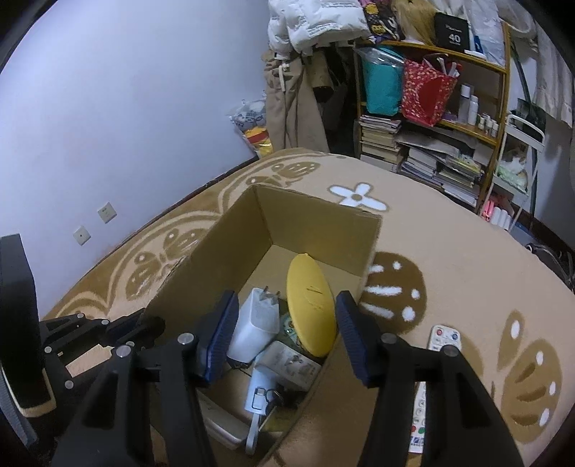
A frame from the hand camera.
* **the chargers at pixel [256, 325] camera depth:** 17.3 cm
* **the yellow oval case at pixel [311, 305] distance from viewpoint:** 20.2 cm
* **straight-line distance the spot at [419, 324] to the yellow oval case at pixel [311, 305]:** 13.3 cm
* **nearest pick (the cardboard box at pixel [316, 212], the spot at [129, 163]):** The cardboard box at pixel [316, 212]
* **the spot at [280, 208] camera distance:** 24.4 cm
